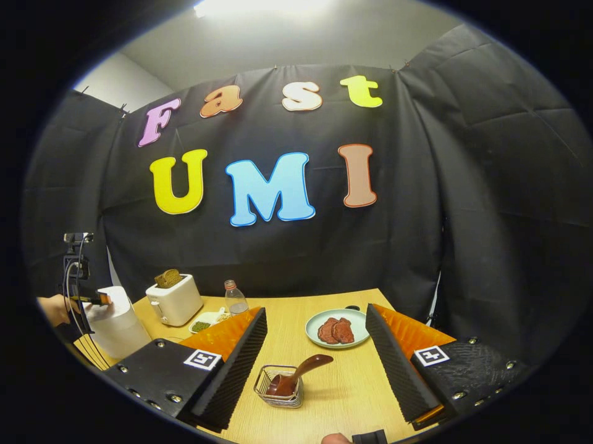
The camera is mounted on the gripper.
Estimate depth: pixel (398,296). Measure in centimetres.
Somewhere near 73.1 centimetres.
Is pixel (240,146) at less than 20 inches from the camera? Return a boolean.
false
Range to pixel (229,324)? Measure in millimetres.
Roughly 113 millimetres from the viewpoint.
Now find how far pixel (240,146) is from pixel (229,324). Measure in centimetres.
Somewhere around 82.4 centimetres.
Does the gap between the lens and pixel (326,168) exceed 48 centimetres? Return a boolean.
true
